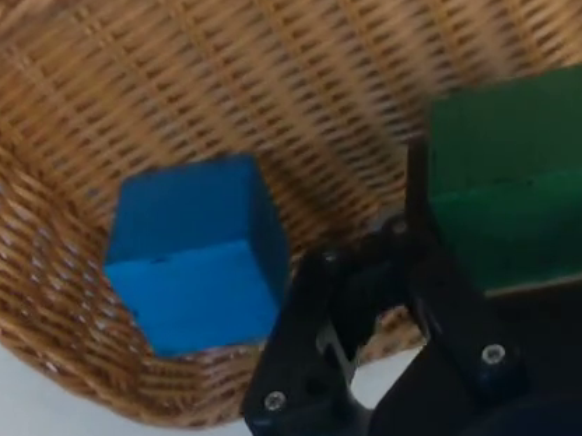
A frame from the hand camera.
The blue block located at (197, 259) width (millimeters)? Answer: ~69 mm
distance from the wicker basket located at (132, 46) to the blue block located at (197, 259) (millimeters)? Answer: ~76 mm
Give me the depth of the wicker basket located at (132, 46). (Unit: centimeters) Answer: ~28.9 cm
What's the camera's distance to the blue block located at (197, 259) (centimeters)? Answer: ~28.3 cm
